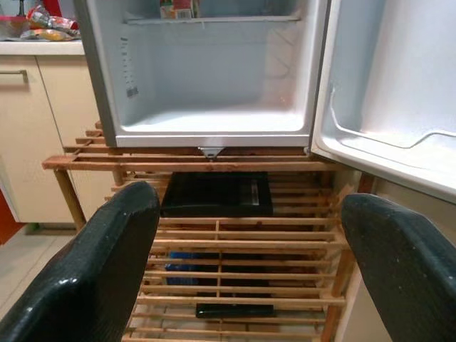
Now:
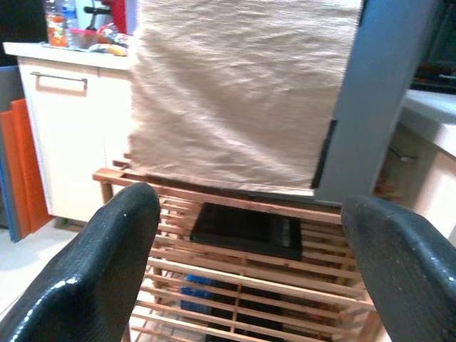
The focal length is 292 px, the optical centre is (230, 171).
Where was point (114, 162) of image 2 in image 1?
[65, 149]
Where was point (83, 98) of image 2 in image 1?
[27, 92]
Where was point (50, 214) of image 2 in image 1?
[18, 221]
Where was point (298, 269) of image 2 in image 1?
[271, 225]
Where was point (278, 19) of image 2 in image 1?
out of view
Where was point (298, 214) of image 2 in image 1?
[258, 167]
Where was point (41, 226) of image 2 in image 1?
[11, 236]
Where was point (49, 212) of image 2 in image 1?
[16, 220]
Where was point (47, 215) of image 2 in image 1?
[14, 223]
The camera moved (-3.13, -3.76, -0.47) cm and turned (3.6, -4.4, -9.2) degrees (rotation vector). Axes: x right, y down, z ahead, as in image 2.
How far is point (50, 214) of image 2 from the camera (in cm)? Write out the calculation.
Match in image 1: (18, 221)
Lens distortion: small
Without the rotation = (18, 221) rotated by (-3.6, 4.4, 9.2) degrees = (42, 205)
Disparity in y = 205 - 214 = -9 px, too small to triangulate
Estimated depth ≈ 124.5 cm
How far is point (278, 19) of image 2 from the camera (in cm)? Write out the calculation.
Match in image 1: out of view, so can't triangulate
Estimated depth ≈ 37.8 cm
